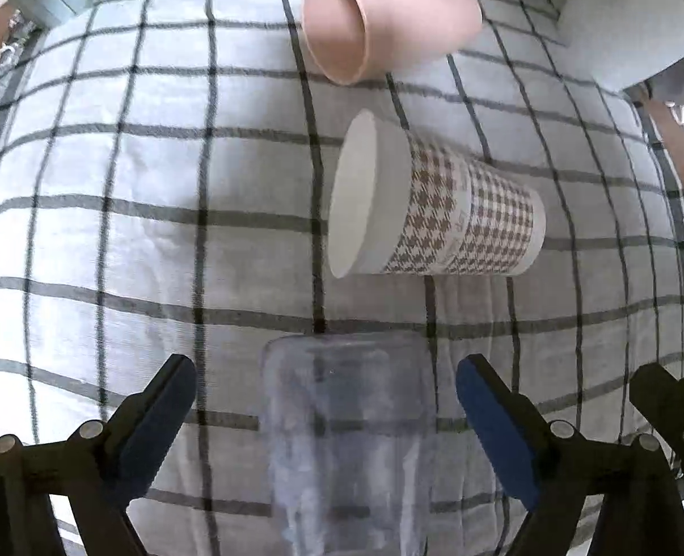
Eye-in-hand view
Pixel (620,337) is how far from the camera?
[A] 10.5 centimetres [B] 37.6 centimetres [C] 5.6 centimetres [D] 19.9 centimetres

[D]

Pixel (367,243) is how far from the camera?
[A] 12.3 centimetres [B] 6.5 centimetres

[A]

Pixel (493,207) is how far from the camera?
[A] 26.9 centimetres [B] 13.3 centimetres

[B]

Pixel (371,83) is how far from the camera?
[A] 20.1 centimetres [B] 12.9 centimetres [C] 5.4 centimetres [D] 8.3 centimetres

[A]

